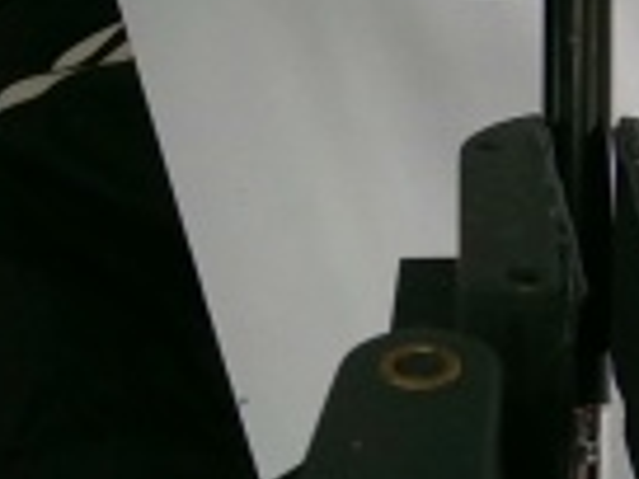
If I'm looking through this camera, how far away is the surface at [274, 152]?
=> Its depth is about 21.9 centimetres.
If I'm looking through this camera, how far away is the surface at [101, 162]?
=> Its depth is about 32.4 centimetres.
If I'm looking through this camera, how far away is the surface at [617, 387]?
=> Its depth is about 9.2 centimetres.
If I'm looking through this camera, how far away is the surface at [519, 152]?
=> Its depth is about 9.1 centimetres.
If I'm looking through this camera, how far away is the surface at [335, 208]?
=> Its depth is about 21.1 centimetres.
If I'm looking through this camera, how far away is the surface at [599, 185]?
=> Its depth is about 9.2 centimetres.
